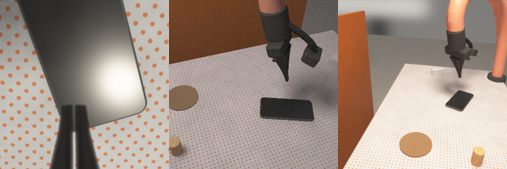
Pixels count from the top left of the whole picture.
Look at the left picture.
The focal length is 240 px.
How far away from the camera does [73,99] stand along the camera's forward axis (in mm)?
183

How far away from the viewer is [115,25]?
0.168 meters

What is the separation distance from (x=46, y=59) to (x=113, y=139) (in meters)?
0.091

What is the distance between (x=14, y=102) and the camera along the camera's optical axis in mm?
189

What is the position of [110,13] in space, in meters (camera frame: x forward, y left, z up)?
(0.165, -0.018, 0.049)

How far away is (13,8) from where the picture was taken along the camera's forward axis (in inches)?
6.57

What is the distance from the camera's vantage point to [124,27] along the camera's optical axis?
168 mm

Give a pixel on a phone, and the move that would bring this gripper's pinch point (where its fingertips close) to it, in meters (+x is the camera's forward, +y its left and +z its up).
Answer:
(87,56), offset (0.088, -0.006, 0.029)

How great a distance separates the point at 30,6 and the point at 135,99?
4.06 inches

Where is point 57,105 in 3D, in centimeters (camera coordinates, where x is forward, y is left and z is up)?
(18.4, 2.1, -1.7)

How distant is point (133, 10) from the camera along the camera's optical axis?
173 mm

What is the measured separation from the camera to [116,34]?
6.67 inches

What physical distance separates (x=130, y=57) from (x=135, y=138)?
0.073 m

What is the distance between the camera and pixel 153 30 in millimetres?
179
